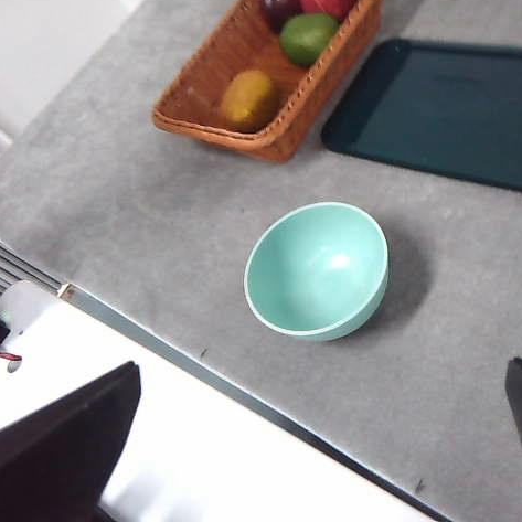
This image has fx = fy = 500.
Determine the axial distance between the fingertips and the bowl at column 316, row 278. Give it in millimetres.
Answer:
307 millimetres
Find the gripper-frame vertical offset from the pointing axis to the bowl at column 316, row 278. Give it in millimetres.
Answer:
down: 110 millimetres
